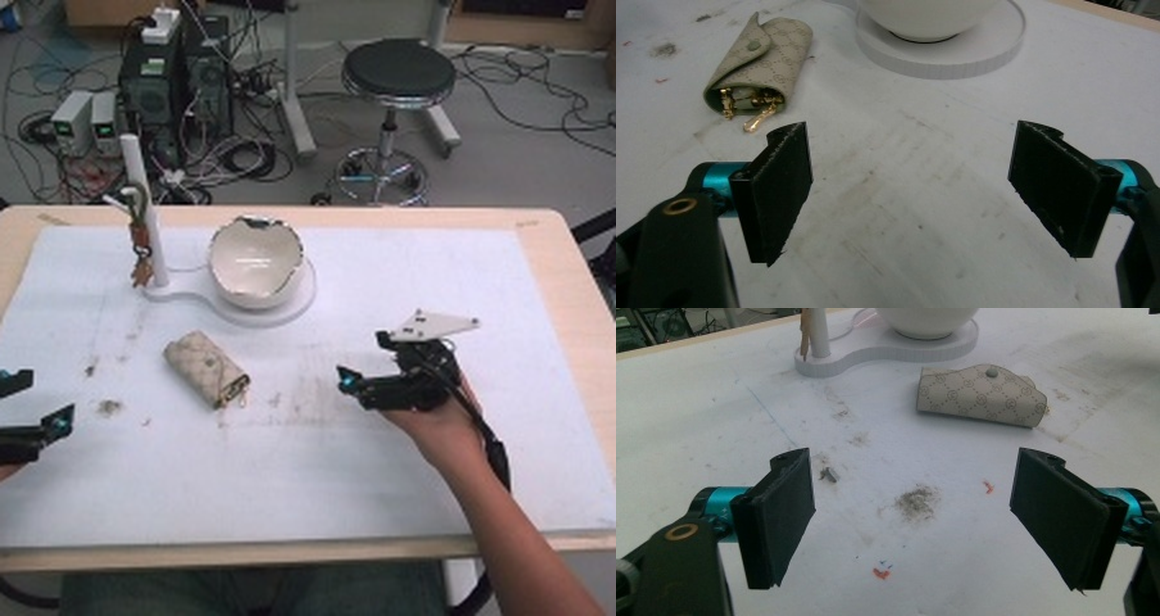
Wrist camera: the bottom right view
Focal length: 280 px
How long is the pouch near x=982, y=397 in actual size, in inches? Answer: 4.2 inches
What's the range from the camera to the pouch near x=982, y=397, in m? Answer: 0.235 metres
